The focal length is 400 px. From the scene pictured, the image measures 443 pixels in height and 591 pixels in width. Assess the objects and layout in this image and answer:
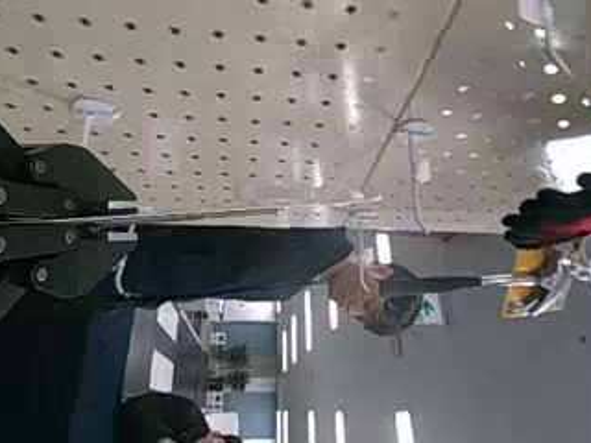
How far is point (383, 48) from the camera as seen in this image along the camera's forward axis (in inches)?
11.48

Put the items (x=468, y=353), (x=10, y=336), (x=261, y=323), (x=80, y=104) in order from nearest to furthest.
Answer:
(x=80, y=104)
(x=10, y=336)
(x=468, y=353)
(x=261, y=323)

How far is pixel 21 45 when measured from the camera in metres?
0.28

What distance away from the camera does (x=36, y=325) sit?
1389mm

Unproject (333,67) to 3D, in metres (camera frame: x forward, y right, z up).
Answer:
(0.305, 0.029, 0.117)

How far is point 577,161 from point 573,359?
1.59 meters

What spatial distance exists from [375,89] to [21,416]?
1511 millimetres

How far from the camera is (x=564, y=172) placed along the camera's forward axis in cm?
44.1

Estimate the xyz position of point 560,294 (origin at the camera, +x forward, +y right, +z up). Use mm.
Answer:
(531, 357, -99)

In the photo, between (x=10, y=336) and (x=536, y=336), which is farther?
(x=536, y=336)

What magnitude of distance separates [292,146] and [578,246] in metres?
0.40

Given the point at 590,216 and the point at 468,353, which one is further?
the point at 468,353

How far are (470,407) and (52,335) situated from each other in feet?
6.79

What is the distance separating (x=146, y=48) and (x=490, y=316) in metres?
2.31

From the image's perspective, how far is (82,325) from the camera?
1.42m

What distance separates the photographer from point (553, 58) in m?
0.30

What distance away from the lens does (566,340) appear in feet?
5.45

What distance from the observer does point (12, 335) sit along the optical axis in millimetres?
1368

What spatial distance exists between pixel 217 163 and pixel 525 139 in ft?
1.00

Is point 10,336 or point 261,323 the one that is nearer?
point 10,336

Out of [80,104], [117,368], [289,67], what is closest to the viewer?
[289,67]

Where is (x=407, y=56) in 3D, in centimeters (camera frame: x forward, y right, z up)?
(29.7, 8.3, 12.3)

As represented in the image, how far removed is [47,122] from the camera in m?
0.35
